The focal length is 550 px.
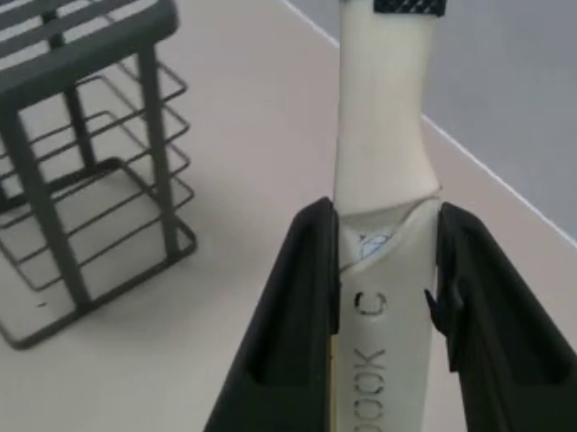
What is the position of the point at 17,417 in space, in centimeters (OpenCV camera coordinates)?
(-16.3, 12.3, 34.7)

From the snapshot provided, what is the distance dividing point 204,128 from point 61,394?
248 millimetres

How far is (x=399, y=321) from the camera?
0.119 m

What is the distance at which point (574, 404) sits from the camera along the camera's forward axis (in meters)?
0.068

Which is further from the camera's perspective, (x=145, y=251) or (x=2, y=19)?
(x=145, y=251)

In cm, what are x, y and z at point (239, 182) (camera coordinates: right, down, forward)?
(-4.0, -2.8, 47.3)

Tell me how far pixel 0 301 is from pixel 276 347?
359mm

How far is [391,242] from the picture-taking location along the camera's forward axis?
0.114 metres

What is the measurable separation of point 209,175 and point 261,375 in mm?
401

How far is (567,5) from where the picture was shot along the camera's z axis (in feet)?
1.560

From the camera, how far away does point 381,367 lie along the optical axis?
0.123 m

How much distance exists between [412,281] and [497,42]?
50.9cm

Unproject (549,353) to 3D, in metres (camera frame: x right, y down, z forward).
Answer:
(0.039, 0.021, 0.077)

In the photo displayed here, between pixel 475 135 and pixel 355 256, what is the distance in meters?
0.526

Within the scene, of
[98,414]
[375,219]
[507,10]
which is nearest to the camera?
[375,219]

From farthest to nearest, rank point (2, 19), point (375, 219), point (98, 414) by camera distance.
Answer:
point (98, 414), point (2, 19), point (375, 219)

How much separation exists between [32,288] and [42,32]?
19.6cm

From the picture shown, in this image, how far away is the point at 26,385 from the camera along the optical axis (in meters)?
0.358

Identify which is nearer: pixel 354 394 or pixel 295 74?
pixel 354 394

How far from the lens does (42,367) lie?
0.366 metres

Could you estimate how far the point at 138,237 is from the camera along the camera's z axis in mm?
427

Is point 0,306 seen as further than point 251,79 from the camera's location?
No

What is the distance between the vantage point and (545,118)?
540mm
